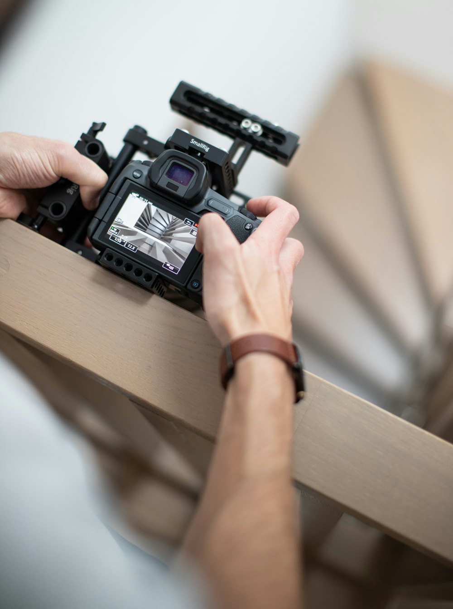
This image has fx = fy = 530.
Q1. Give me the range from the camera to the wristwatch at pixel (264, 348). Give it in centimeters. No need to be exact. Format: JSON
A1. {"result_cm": 39}

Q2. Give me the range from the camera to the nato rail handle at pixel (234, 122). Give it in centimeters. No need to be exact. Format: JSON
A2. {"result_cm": 57}

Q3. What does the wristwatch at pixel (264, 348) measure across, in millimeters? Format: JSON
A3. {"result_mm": 60}

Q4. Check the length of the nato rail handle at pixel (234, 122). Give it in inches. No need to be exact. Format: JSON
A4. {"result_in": 6}

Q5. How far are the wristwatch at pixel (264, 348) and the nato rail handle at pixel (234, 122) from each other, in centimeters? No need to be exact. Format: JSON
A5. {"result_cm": 29}

